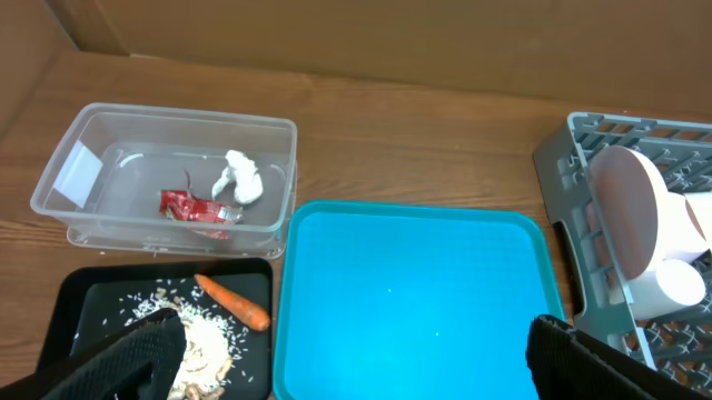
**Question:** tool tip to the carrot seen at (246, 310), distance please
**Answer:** Approximately 16.8 inches

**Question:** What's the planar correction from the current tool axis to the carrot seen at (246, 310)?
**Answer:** Left: 5.8 inches, then down: 10.6 inches

